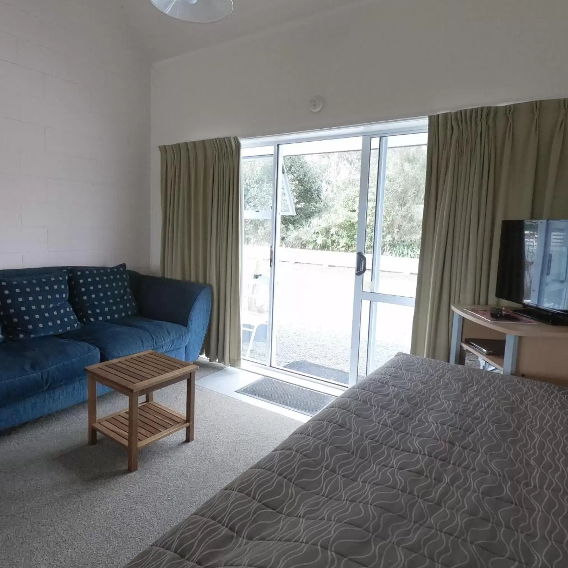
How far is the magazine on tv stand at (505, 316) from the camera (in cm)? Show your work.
Edges: (464, 309), (537, 323)
Physical span ≈ 39.3 cm
Span in the image = sqrt((537 - 464)^2 + (323 - 309)^2) = 74 px
Focal length ≈ 400 px
Depth = focal length * physical span / span in the image = 400 * 39.3 / 74 = 212.4 cm
